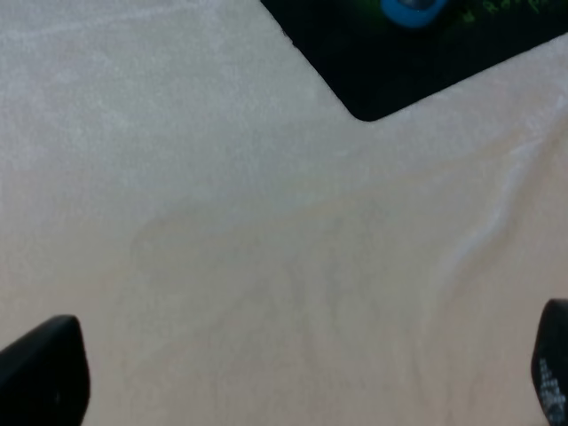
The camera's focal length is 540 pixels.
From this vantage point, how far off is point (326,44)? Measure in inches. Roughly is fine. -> 19
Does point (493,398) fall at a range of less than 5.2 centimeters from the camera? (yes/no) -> no
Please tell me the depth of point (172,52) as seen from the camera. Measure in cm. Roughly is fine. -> 48
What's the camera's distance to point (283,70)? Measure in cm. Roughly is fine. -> 47
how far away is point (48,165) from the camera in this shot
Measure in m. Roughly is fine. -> 0.42
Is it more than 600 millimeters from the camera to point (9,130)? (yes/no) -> no
